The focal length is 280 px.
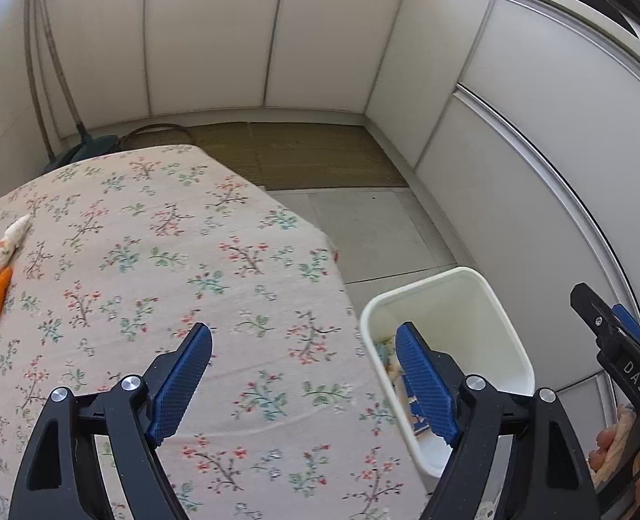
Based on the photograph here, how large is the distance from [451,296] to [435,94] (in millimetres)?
587

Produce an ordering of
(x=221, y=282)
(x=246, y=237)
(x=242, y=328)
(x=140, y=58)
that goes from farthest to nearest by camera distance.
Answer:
1. (x=140, y=58)
2. (x=246, y=237)
3. (x=221, y=282)
4. (x=242, y=328)

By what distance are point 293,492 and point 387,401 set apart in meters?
0.123

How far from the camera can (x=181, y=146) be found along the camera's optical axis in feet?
1.255

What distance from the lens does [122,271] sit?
247mm

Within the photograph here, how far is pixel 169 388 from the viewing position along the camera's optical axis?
67mm

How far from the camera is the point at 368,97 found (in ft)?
3.056

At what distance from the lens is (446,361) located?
85 mm

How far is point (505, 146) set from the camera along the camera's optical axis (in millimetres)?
477

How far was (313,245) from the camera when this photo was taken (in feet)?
1.078

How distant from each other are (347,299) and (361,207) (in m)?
0.528

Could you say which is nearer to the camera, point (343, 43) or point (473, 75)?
point (473, 75)

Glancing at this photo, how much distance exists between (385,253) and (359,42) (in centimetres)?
71.8

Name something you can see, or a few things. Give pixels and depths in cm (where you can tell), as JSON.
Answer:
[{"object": "broom handle", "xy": [53, 52]}, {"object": "crumpled white tissue", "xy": [13, 243]}, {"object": "floral tablecloth", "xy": [161, 250], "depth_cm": 27.5}]

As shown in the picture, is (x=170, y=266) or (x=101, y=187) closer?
(x=170, y=266)

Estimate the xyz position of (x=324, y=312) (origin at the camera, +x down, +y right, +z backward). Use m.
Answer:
(0.053, 0.005, -0.279)

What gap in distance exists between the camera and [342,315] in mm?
283

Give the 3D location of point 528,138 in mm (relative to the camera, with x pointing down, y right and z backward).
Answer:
(-246, 436, -414)
